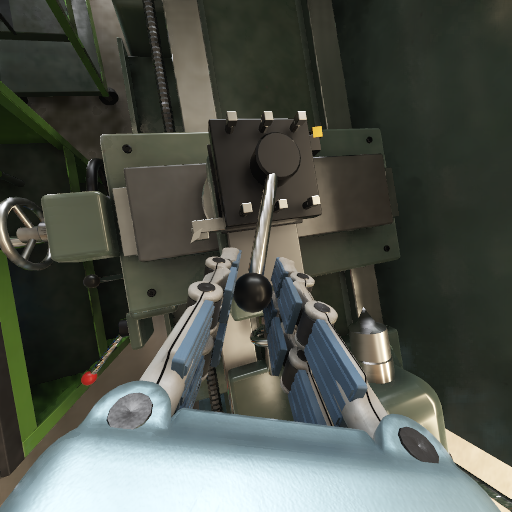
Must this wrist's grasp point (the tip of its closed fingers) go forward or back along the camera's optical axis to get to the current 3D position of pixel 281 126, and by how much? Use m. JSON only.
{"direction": "forward", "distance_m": 0.083}

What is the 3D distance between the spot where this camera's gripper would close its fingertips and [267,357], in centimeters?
23.5

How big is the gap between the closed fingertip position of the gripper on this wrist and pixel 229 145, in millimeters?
155

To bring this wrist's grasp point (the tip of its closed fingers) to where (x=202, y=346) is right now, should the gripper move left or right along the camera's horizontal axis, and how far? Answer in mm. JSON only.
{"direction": "left", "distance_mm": 18}

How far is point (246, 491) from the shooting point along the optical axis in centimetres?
3.4

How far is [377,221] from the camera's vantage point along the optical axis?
0.41 metres

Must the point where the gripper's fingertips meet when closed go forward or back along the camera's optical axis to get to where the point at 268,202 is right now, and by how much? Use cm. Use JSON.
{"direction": "forward", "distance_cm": 3.2}

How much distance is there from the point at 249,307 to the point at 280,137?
15.3cm

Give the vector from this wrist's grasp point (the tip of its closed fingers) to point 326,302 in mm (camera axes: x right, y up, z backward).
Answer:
(169, -84, -366)

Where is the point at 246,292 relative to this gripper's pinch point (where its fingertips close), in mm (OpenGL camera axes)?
(-4, 3, 9)

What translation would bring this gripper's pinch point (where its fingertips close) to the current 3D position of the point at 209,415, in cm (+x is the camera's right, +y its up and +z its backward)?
(-0.8, -0.9, 9.8)

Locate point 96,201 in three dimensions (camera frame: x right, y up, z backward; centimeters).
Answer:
(-23.8, 8.1, -32.3)

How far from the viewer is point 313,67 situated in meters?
0.51

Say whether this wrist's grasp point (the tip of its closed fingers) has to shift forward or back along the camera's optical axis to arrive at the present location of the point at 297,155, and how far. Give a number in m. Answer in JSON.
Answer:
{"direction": "forward", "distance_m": 0.053}

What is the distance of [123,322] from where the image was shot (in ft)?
1.55

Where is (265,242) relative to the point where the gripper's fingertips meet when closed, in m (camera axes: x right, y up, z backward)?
(0.009, 0.037, -0.016)

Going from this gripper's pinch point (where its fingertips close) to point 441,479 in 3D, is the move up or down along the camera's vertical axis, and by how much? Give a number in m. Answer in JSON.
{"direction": "down", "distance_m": 0.016}

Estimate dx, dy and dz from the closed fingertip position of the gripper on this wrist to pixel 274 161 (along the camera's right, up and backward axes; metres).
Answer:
(0.019, 0.111, -0.047)
